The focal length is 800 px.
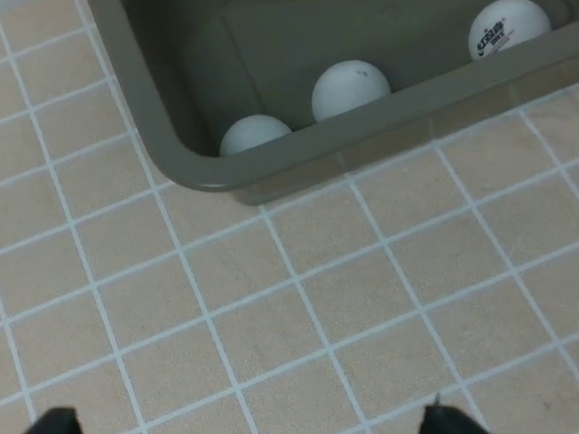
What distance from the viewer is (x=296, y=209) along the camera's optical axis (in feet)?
1.349

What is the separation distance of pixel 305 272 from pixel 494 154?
114 millimetres

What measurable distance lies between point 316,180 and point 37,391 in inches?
6.75

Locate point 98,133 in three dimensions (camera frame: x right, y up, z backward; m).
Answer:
(-0.105, 0.046, -0.439)

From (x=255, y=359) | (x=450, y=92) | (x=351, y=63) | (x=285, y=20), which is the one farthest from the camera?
(x=285, y=20)

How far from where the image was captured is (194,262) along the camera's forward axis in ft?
1.315

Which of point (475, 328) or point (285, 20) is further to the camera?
point (285, 20)

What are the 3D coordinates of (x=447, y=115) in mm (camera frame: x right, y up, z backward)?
(74, 47, -389)

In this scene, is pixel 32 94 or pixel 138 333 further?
pixel 32 94

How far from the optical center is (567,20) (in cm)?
45.0

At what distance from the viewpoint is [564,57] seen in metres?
0.336

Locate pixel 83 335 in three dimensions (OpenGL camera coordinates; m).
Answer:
(-0.101, -0.058, -0.386)

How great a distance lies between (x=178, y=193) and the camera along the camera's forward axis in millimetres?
419

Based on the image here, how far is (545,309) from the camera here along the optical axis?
381mm

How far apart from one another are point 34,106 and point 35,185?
0.051 meters

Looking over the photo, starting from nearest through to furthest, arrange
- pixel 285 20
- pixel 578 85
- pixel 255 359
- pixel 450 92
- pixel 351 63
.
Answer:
pixel 450 92 < pixel 255 359 < pixel 351 63 < pixel 578 85 < pixel 285 20

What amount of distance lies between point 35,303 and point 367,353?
167 millimetres

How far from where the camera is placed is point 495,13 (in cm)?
41.0

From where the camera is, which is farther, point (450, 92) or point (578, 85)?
point (578, 85)

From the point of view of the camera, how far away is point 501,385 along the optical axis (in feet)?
1.199

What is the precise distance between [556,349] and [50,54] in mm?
316

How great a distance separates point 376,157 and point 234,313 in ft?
0.352

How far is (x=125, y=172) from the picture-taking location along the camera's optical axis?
1.400ft
